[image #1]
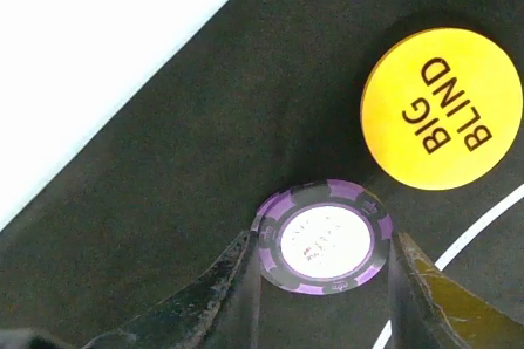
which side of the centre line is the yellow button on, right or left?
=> right
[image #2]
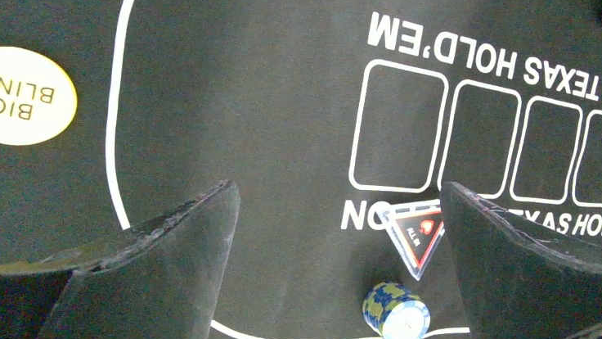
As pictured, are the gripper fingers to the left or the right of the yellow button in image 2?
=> right
